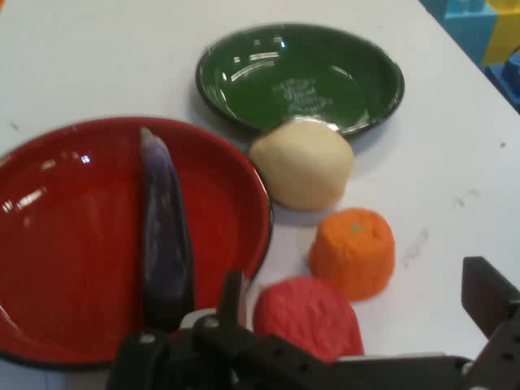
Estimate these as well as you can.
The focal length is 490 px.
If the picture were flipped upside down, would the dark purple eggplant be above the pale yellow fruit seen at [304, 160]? yes
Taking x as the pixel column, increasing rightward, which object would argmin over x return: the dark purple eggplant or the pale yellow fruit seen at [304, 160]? the dark purple eggplant
